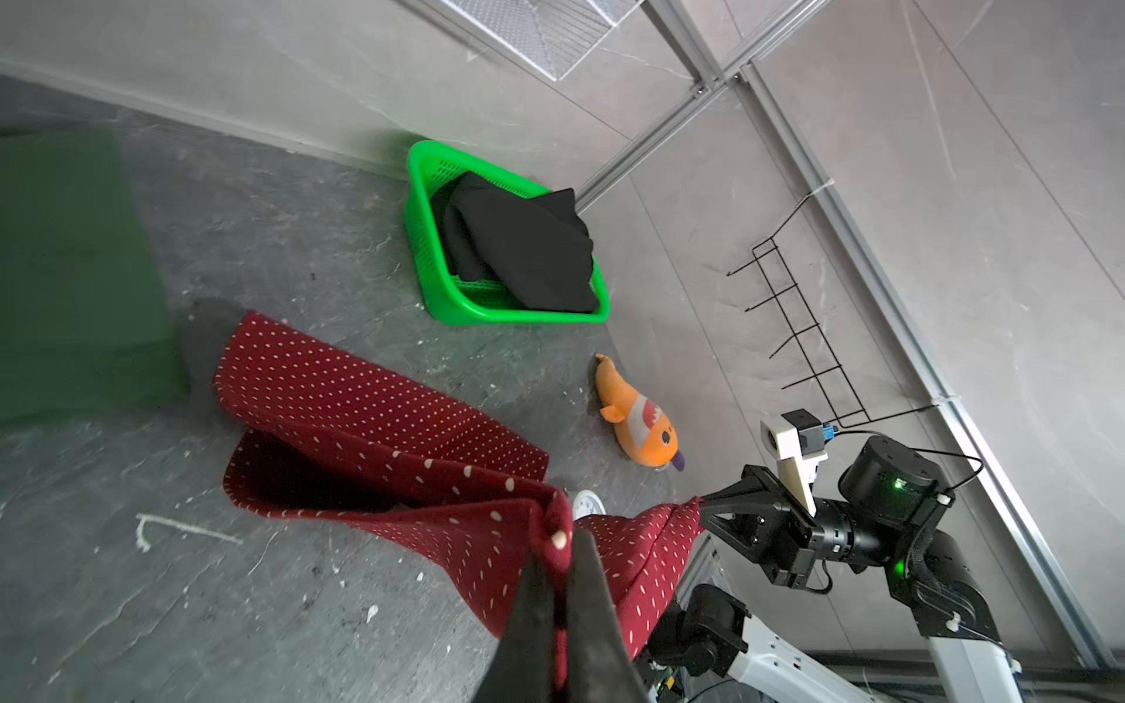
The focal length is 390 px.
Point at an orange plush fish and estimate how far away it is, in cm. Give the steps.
Pixel: (646, 433)
Opposite edges: (615, 428), (653, 403)
Apparent size = √((653 − 615)² + (428 − 403)²) = 45 px
Real size ≈ 8.3 cm
Distance from the camera = focal length × real size / apparent size = 390 × 8.3 / 45 = 71.9 cm
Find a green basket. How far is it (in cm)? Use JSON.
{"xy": [459, 301], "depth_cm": 48.0}
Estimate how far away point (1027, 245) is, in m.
0.557
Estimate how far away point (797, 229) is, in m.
0.719
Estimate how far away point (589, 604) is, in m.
0.072
